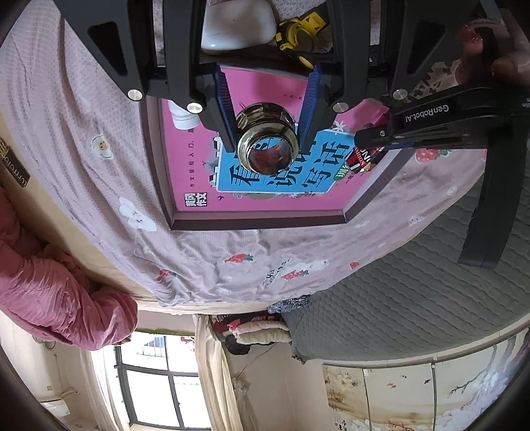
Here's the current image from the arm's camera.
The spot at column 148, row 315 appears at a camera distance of 212.9 cm.
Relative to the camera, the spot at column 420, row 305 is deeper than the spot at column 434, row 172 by 26.0 cm.
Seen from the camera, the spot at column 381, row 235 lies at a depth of 52.1 cm.
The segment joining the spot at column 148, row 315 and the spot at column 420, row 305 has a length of 298.7 cm.
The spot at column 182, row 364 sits 228.9 cm from the camera.
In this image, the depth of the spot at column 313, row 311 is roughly 127.4 cm.
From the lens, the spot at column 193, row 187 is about 24.9 cm away.
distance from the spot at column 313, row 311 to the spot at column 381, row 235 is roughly 102.9 cm
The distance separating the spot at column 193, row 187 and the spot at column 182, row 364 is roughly 363.8 cm.
